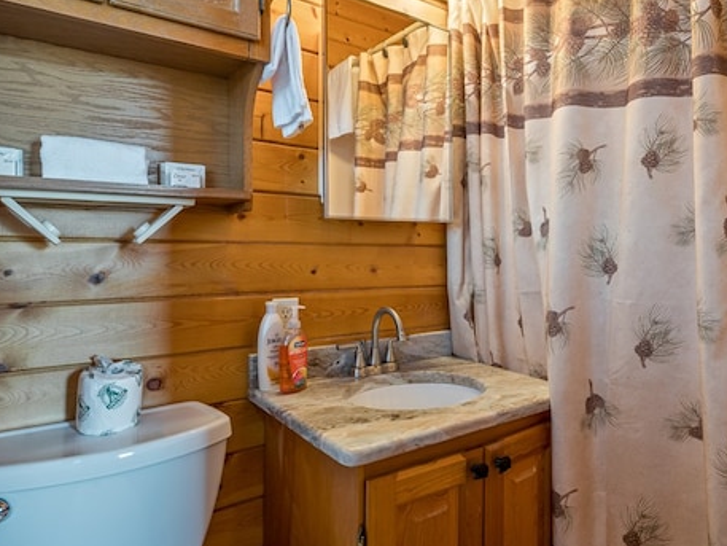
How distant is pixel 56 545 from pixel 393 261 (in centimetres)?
102

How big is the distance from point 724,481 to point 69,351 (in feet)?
4.61

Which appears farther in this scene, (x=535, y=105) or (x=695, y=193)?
(x=535, y=105)

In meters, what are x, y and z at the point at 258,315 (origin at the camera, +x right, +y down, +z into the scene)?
(-0.27, 0.11, 1.31)

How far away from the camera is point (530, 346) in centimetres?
139

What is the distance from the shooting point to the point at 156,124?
45.8 inches

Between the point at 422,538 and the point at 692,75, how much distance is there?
3.75 feet

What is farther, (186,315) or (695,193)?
(186,315)

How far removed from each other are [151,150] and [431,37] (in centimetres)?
96

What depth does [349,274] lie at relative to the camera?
4.80ft

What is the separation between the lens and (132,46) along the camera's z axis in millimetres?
1041

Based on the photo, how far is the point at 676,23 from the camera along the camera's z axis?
1020 millimetres

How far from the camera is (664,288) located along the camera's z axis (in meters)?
1.06

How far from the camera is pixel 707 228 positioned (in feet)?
3.11

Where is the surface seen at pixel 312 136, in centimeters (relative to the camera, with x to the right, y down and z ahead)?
(-14, -39, 138)

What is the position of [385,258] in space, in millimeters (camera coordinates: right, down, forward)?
(77, -48, 1536)

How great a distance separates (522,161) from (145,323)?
1105 millimetres

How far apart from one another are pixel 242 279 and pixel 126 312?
27 centimetres

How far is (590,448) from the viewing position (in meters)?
1.20

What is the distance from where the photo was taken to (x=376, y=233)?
151 cm

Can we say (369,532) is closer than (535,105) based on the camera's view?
Yes
